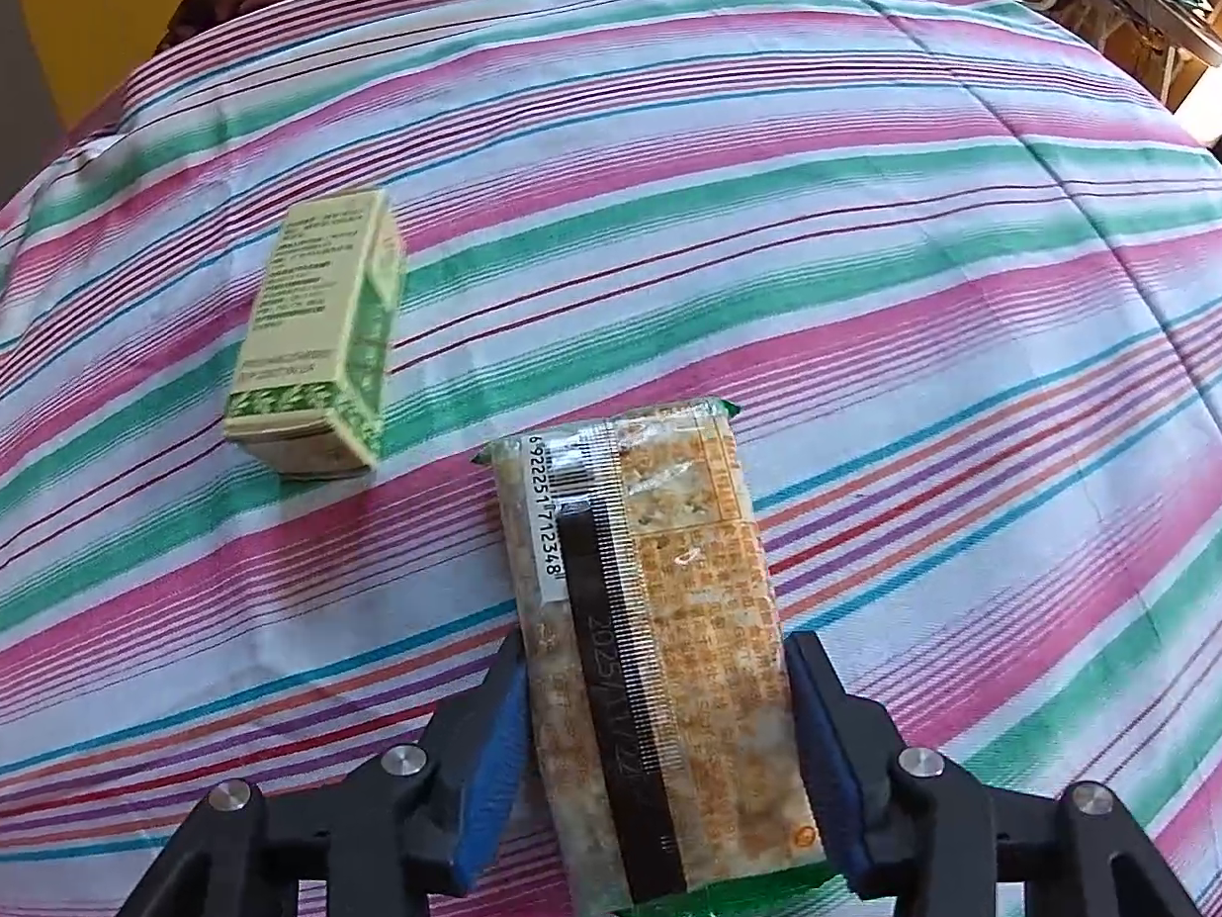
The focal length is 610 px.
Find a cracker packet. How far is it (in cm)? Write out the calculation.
Pixel: (649, 613)
Opposite edges: (531, 690), (780, 641)
Span in pixels = √((780 − 531)² + (690 − 641)²) = 254 px
Physical span ≈ 4.6 cm
Depth = focal length × physical span ÷ span in pixels = 610 × 4.6 ÷ 254 = 11.0 cm
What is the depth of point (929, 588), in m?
0.135
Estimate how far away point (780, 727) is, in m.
0.101
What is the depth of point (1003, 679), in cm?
12.6
